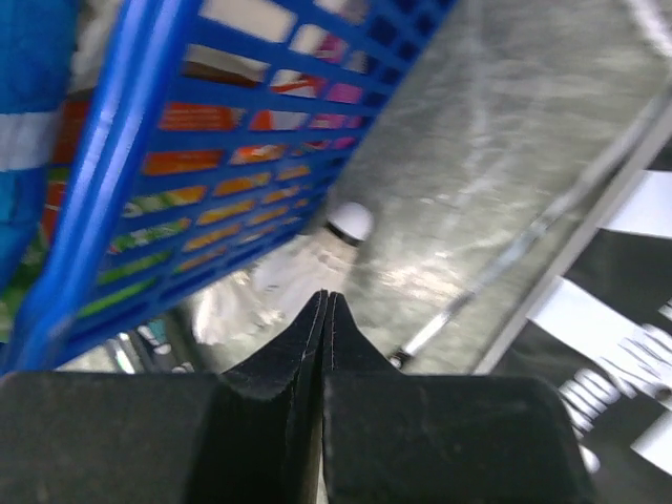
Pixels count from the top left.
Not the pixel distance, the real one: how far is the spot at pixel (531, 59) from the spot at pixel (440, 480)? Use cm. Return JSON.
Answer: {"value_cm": 24.2}
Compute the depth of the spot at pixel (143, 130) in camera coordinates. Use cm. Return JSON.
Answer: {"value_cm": 9.5}
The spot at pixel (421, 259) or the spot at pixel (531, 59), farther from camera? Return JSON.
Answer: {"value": "spot at pixel (421, 259)"}
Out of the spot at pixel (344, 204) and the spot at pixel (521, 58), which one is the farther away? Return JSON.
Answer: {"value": "spot at pixel (344, 204)"}
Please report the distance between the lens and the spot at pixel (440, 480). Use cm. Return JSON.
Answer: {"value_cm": 2.9}
